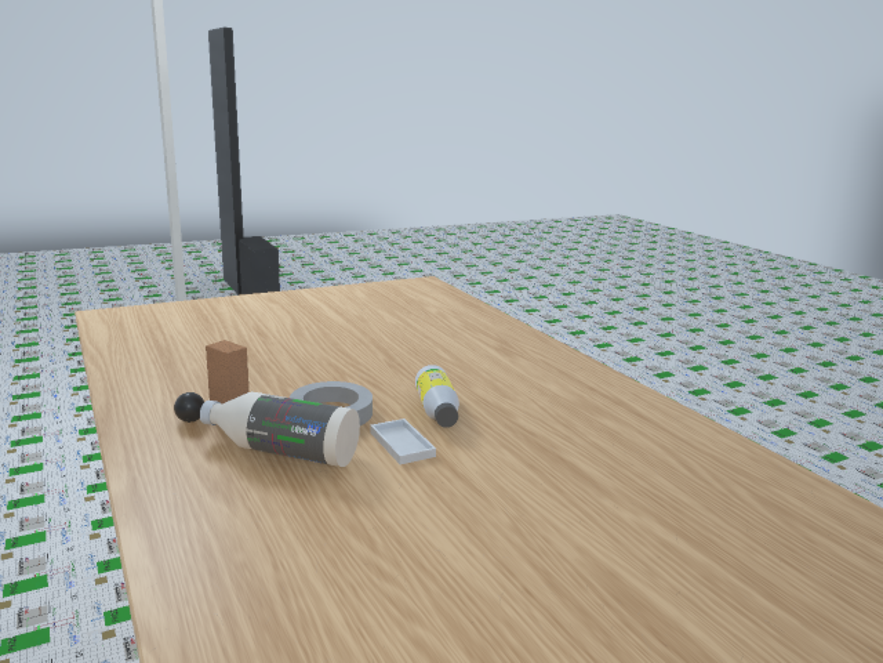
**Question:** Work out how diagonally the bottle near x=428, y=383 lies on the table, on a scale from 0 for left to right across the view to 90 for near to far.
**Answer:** 80 deg

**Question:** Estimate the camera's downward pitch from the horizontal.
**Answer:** 19 deg

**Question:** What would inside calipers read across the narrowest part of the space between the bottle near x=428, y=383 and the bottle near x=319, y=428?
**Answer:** 10.8 cm

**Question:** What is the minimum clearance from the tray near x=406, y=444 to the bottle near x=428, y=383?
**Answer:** 2.9 cm

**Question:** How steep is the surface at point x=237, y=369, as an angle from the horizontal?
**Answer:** 90 deg

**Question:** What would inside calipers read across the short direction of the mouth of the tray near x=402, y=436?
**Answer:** 4.3 cm

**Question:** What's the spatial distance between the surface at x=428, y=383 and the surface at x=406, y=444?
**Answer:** 11.4 cm

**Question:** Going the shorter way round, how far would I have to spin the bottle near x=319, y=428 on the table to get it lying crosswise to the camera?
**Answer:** 18 deg

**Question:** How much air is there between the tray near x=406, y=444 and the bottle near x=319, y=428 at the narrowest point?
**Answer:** 3.4 cm

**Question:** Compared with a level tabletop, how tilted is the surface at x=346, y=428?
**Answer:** 89 deg

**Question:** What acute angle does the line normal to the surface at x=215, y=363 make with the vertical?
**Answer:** 90 deg

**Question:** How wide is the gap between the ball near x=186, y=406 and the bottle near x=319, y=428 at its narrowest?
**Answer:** 3.2 cm

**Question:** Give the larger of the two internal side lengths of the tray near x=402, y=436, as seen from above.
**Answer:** 8.6 cm

